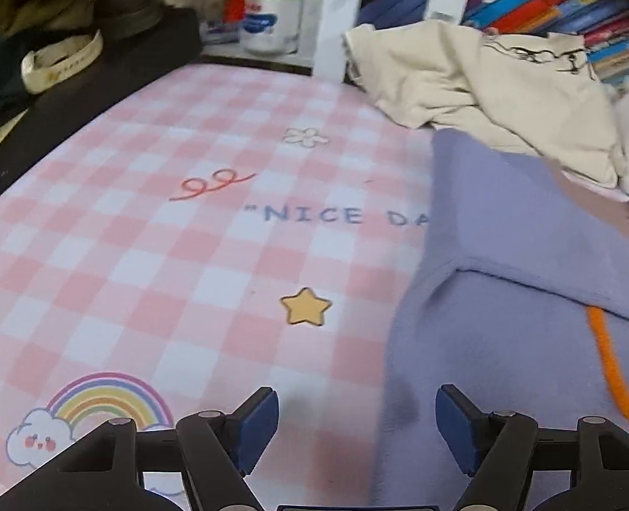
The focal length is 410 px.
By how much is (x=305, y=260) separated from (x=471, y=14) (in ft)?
1.389

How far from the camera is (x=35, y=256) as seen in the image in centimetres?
22.1

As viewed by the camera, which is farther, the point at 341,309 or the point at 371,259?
the point at 371,259

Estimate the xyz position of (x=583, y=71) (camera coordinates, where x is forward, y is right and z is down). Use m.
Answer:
(0.395, 0.322, -0.240)

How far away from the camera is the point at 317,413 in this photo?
0.558 ft

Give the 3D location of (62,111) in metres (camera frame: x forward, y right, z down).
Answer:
(0.320, -0.239, -0.140)

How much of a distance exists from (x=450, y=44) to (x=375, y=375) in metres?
0.366

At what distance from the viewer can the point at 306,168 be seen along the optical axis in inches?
12.36

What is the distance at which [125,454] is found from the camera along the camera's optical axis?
74 mm

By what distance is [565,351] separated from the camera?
7.68 inches

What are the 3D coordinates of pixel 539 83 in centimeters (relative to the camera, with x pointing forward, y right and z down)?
(39.0, 24.8, -20.3)

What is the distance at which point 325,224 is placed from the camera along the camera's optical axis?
0.265m

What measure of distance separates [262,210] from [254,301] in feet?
0.256

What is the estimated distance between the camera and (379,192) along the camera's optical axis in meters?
0.299

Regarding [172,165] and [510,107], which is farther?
[510,107]

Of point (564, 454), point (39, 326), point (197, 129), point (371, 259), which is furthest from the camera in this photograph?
point (197, 129)

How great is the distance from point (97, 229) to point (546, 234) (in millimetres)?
308

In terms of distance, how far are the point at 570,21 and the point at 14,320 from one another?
24.98 inches

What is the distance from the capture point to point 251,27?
1.643 ft

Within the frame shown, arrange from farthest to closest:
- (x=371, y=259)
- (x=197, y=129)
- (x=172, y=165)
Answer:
(x=197, y=129) > (x=172, y=165) > (x=371, y=259)

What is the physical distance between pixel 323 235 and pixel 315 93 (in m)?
0.244

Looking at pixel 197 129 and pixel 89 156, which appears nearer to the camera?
pixel 89 156

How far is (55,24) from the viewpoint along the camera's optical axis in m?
0.324
